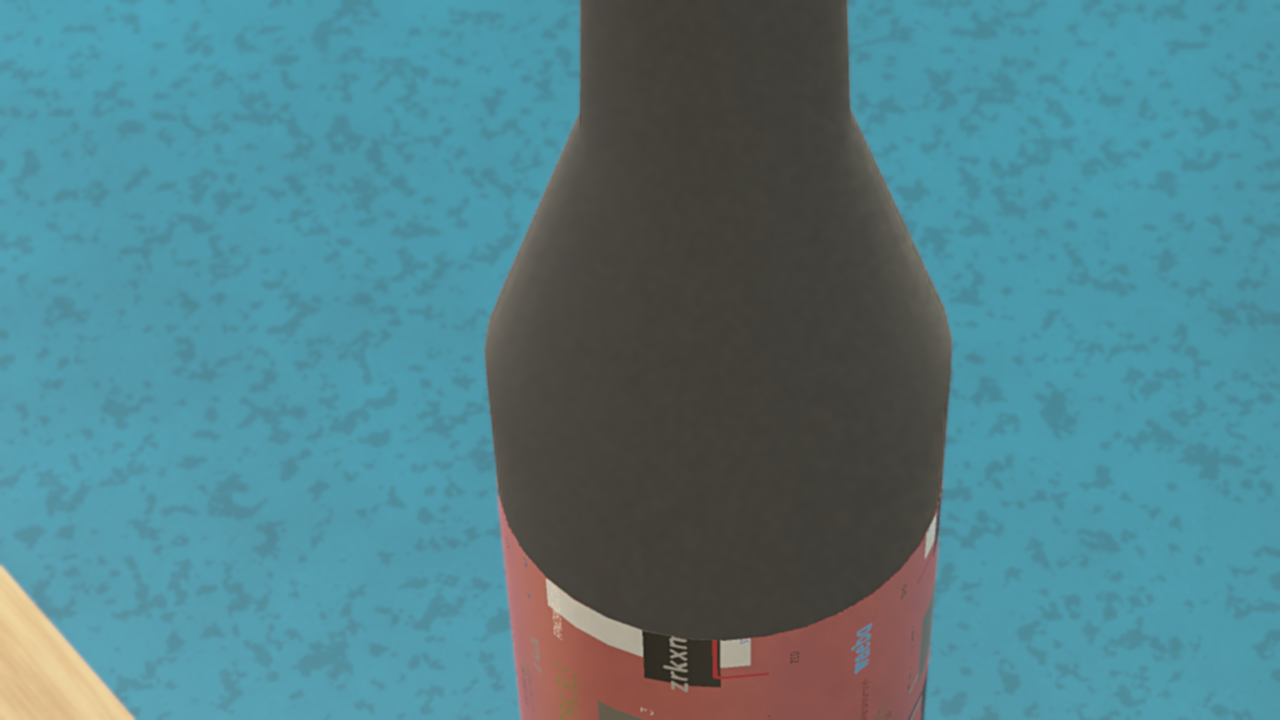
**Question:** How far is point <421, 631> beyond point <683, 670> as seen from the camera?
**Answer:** Just about 14.0 centimeters.

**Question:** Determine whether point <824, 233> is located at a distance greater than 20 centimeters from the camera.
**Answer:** yes

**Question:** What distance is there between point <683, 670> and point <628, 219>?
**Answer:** Close to 6.8 centimeters.

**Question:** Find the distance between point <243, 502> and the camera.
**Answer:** About 52.5 centimeters from the camera.

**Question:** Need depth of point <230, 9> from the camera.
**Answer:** Approximately 61.9 centimeters.

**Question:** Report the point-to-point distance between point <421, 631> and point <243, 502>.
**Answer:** ~4.6 centimeters

